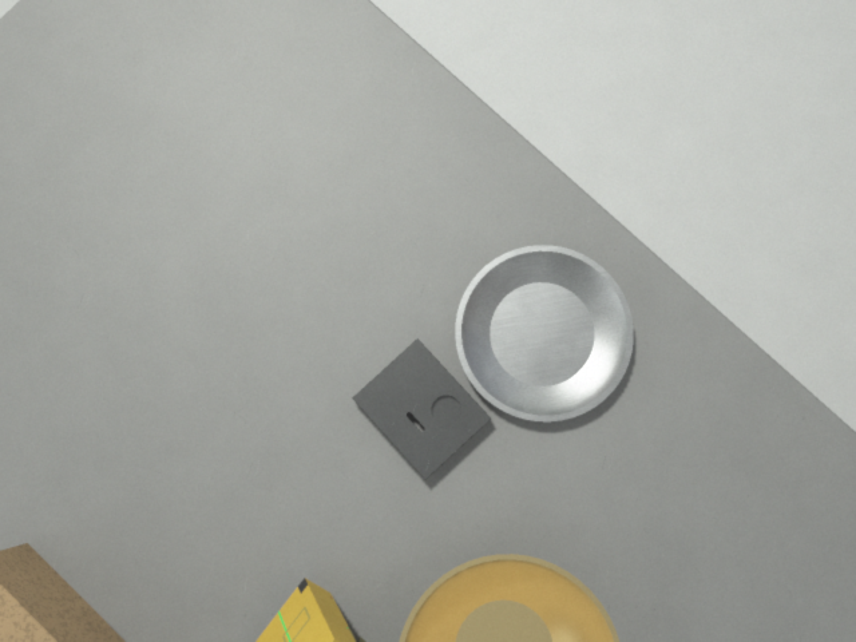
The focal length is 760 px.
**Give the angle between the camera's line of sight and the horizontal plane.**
approx. 82°

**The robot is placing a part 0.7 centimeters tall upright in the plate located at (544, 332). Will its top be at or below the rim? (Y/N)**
Y

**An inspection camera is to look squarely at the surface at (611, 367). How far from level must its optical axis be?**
approx. 60°

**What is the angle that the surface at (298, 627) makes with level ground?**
approx. 59°

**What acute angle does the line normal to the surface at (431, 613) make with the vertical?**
approx. 51°

